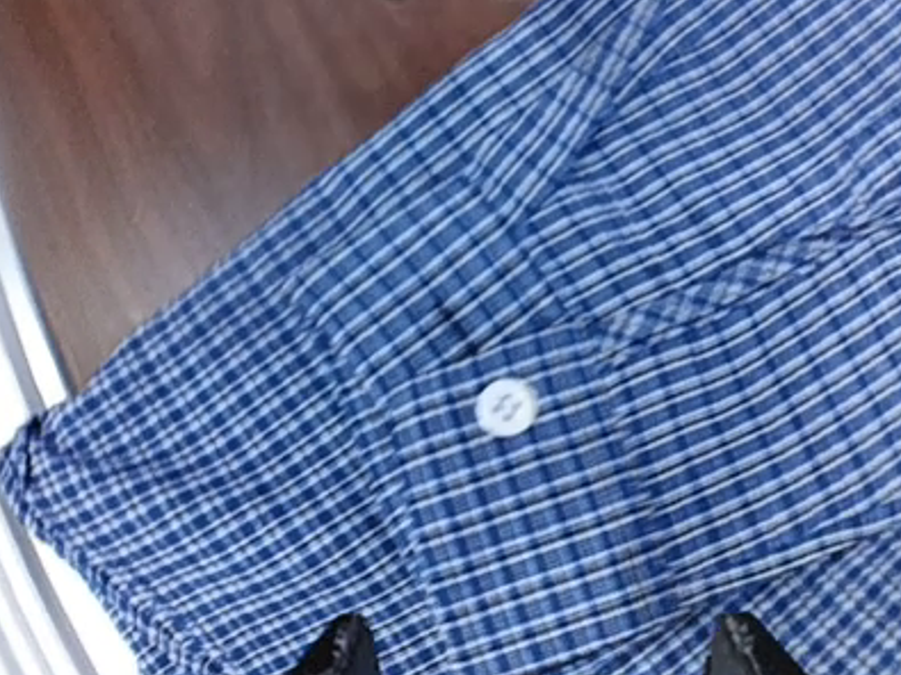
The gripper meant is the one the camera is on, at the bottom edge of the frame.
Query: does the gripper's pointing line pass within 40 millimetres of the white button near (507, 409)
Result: Yes
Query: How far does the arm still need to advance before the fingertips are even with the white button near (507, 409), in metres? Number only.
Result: 0.078
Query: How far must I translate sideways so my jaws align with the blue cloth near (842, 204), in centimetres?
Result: right 7.2
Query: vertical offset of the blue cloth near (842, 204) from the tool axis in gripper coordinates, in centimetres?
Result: up 2.6
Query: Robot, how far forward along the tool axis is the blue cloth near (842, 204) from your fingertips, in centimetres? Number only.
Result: 10.0
